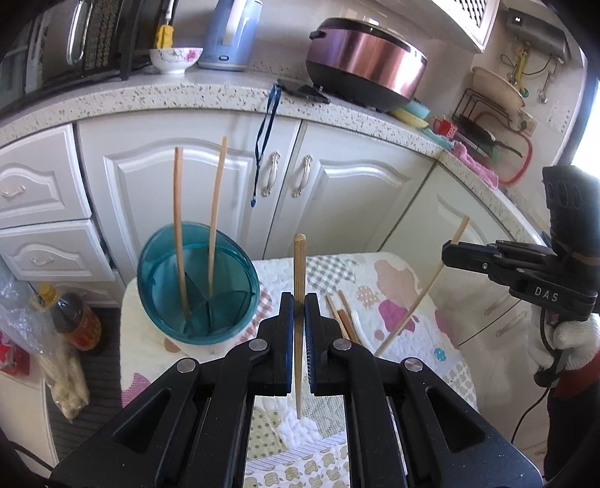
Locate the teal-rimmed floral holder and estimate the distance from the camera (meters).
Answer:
[198, 282], 0.253 meters

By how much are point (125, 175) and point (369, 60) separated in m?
0.580

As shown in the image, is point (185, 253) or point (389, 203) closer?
point (185, 253)

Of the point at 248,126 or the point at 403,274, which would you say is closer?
the point at 248,126

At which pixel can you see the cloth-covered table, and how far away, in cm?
[394,285], 45.4 cm

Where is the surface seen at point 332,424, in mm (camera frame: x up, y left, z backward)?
(-237, -48, -237)

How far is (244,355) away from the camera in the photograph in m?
0.074

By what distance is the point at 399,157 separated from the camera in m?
0.528

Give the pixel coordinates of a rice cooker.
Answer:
[368, 63]

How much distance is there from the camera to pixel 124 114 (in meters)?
0.259

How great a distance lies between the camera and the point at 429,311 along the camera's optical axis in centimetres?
42.6

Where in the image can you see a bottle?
(75,319)

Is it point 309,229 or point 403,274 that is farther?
point 309,229

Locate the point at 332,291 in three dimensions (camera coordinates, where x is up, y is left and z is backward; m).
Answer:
(-0.081, -0.063, -0.402)

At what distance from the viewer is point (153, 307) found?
0.180 m

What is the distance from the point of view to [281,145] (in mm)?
423

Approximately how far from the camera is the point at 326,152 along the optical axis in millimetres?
466

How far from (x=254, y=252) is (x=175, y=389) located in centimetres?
59.9

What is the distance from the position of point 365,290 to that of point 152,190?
18.53 inches

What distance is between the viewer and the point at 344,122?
15.73 inches

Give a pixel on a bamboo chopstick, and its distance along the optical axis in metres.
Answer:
(299,262), 0.111 metres

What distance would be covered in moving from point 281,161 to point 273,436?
0.471 m
